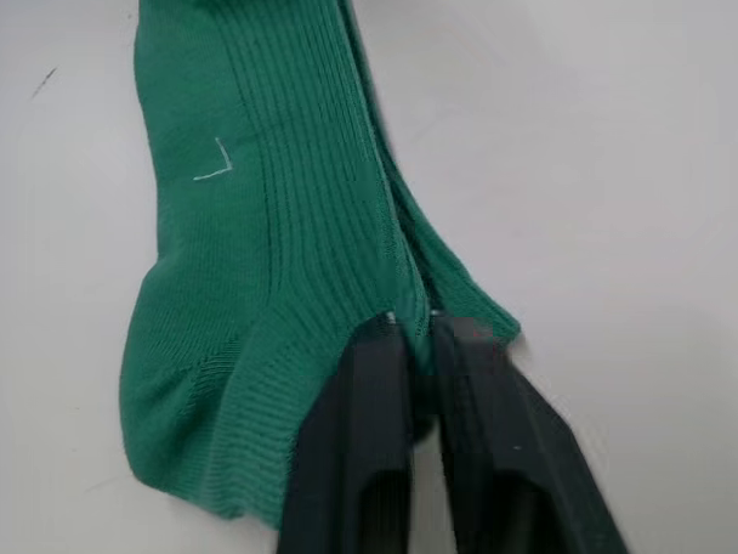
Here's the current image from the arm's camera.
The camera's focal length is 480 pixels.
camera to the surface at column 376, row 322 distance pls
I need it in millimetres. About 89 mm
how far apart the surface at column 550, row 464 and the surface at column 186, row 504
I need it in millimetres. About 86 mm
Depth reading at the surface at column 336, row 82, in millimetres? About 132 mm
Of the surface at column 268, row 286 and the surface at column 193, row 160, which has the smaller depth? The surface at column 268, row 286
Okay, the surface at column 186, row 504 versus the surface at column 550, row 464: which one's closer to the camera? The surface at column 550, row 464
